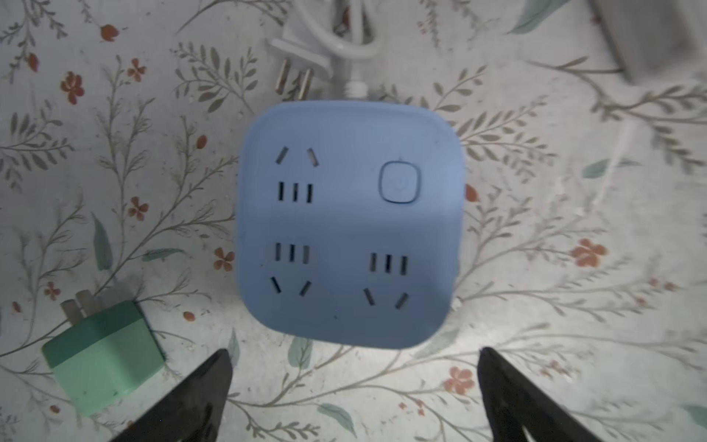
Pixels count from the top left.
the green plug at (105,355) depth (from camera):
5.2 in
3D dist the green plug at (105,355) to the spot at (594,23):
11.3 in
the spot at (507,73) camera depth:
4.7 in
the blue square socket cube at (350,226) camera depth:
4.2 in
